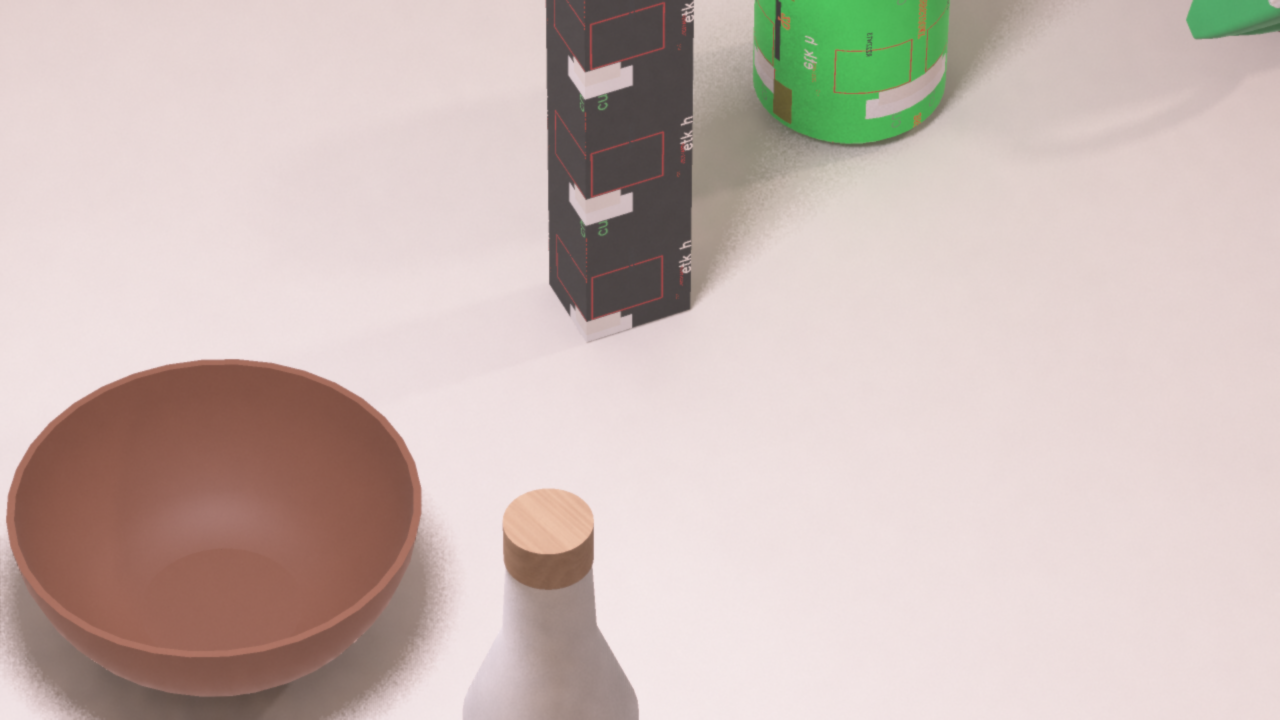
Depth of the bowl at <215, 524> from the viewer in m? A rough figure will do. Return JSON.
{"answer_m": 2.2}
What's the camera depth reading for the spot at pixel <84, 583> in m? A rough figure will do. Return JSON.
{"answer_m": 2.1}
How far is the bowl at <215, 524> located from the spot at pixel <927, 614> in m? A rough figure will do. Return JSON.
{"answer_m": 0.3}
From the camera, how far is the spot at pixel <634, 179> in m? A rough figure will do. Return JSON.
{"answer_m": 2.2}
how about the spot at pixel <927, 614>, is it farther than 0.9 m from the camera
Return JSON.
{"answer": true}
